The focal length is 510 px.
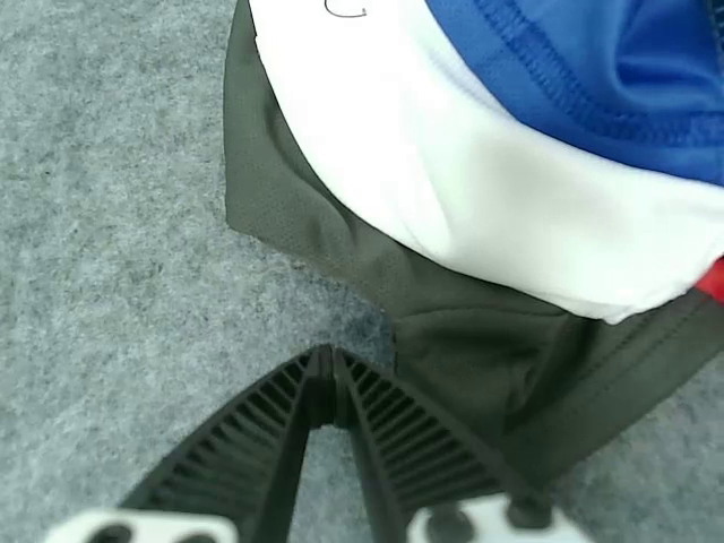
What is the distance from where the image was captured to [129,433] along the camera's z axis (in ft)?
0.494

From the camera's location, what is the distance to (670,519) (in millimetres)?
142

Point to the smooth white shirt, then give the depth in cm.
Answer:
(451,170), 12.1 cm

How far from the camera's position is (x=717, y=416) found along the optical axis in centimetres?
15.0

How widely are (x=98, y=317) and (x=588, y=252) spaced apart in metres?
0.142

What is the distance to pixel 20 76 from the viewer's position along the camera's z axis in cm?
18.6

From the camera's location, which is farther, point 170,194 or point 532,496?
point 170,194

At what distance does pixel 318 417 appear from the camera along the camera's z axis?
12.1 centimetres

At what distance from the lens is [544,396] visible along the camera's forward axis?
0.141 meters

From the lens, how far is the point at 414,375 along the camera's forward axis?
0.131 meters

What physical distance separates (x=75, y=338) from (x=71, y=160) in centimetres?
6.3

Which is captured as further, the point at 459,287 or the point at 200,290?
the point at 200,290

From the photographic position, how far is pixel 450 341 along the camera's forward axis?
0.426 feet

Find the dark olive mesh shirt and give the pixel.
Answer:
(318, 239)

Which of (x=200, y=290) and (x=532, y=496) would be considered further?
(x=200, y=290)

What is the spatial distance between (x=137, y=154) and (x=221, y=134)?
29 mm

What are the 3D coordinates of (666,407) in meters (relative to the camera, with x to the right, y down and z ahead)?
(0.090, 0.040, 0.151)

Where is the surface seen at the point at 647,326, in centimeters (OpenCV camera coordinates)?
(8.1, 1.5, 14.4)

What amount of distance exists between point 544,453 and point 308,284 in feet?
0.276
